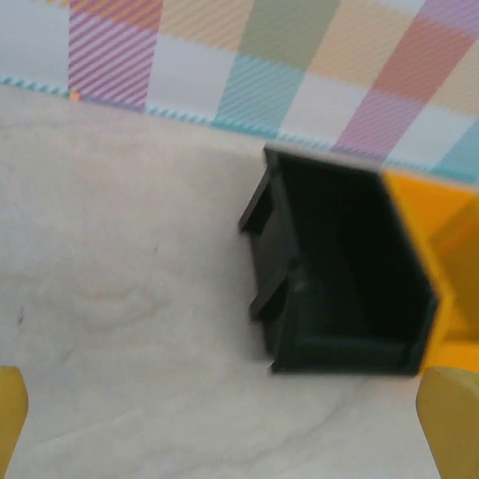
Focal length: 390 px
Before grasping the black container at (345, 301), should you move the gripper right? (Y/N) Y.
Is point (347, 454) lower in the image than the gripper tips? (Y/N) Y.
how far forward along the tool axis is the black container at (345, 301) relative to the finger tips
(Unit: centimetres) 22.7
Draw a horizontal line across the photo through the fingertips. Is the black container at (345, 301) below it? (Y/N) N.
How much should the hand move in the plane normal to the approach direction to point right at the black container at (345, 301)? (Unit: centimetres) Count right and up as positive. 11.5, -13.4
